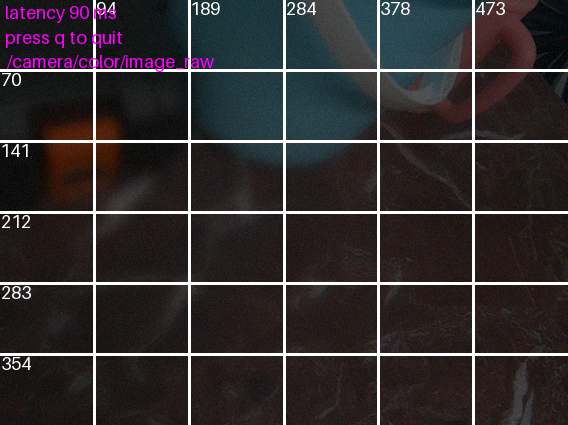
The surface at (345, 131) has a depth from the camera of 299 millimeters.
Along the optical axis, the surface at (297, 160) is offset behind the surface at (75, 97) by 120 millimeters.
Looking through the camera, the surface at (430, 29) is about 218 millimeters away.
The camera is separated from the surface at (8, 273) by 215 millimeters.
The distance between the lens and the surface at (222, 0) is 224 millimeters.
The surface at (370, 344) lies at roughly 294 millimeters from the camera.
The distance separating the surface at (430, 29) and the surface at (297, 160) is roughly 123 millimeters.
